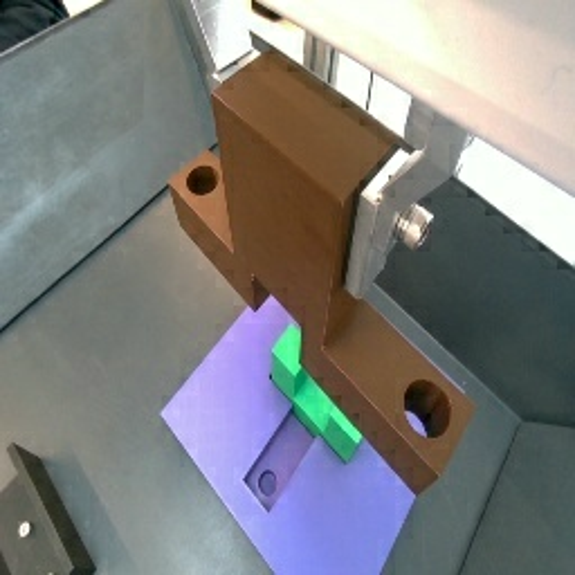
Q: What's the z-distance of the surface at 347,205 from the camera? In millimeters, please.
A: 104 mm
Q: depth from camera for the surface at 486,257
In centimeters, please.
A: 37.8 cm
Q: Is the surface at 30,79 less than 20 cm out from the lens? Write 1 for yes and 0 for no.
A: 0
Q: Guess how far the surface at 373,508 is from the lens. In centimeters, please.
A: 32.7 cm
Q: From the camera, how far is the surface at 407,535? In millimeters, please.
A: 366 mm
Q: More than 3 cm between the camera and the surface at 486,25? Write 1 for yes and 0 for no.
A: 1
